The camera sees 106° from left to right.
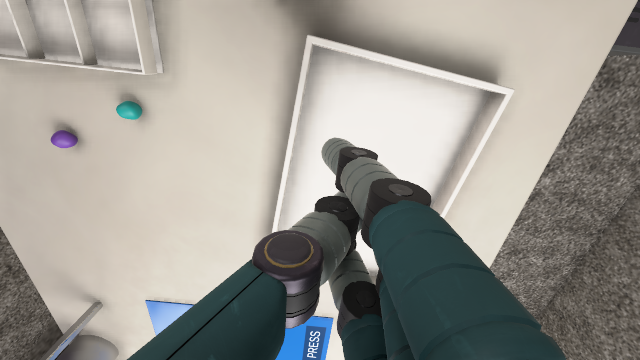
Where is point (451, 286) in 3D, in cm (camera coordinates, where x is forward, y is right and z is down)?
(6.5, 3.5, 2.8)

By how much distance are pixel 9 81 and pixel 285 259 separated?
0.518 m

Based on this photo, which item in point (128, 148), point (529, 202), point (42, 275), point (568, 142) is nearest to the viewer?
point (128, 148)

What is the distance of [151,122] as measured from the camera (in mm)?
366

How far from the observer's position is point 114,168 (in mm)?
402

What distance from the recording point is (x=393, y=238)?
8.9cm

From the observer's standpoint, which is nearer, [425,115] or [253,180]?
[425,115]

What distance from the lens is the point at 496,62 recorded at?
0.318m

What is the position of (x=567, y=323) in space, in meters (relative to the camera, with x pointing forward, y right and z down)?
(1.408, 1.428, 0.828)

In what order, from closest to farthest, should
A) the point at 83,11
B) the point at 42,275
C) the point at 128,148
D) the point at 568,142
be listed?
1. the point at 83,11
2. the point at 128,148
3. the point at 42,275
4. the point at 568,142

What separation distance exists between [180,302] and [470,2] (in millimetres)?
734

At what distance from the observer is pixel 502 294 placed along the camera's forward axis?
0.064 meters

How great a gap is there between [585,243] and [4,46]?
2.172 meters

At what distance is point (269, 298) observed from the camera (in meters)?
0.095

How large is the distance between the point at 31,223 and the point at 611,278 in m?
2.190

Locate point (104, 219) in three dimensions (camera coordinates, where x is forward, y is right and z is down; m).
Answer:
(0.449, -0.396, 0.073)

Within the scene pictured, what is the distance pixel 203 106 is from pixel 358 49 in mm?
230

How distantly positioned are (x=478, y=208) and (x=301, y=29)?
0.393 meters

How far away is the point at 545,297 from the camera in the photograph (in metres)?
1.510

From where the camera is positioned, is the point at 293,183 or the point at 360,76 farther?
the point at 293,183

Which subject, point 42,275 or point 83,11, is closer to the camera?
point 83,11

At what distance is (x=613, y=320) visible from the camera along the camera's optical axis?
1202mm

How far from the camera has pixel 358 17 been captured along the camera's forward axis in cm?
30.1
